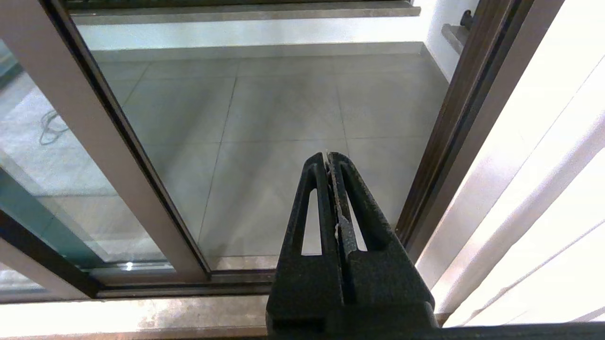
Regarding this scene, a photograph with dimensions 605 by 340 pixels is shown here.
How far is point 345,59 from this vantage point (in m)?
1.774

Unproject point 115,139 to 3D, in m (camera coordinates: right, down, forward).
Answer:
(-0.343, -0.058, 0.553)

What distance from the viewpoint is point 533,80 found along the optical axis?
339 millimetres

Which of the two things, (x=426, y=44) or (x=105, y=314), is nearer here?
(x=105, y=314)

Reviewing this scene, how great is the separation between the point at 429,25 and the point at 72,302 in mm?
2046

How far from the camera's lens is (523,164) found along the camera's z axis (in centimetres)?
35.7

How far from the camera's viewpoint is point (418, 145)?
1316 mm

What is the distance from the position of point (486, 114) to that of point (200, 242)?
97.4 cm

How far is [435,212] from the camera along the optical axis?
590 millimetres

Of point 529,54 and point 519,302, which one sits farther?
point 519,302

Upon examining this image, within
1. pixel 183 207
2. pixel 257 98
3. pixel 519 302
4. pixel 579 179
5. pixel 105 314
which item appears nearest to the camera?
pixel 579 179

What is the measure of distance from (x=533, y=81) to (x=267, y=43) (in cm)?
176.4

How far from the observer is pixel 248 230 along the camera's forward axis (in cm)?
110.4

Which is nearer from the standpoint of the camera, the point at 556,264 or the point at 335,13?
the point at 556,264

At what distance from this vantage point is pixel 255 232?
1.097 metres

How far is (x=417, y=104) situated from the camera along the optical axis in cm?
148.9

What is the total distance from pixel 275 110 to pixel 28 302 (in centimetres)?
117.9

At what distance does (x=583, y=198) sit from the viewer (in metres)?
0.296

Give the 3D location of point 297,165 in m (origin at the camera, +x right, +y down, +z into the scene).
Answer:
(-0.022, -0.024, 1.285)

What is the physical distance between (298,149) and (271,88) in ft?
1.583

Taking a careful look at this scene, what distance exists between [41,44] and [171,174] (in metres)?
0.900

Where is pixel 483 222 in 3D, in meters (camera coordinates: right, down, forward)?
(0.267, 0.076, 0.444)

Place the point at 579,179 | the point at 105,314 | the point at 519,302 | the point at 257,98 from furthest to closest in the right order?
1. the point at 257,98
2. the point at 105,314
3. the point at 519,302
4. the point at 579,179
